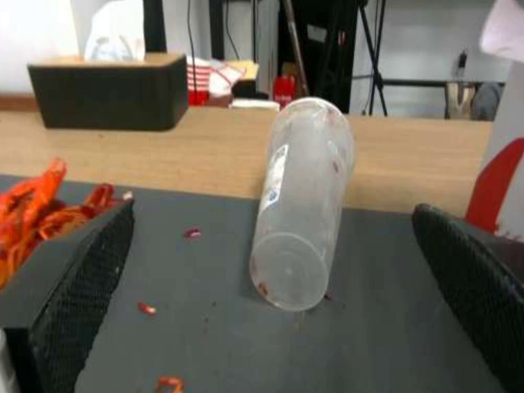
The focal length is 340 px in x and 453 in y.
What's the overall length of the tissue box, in centimetres? Say it as you would aloud. twenty-four centimetres
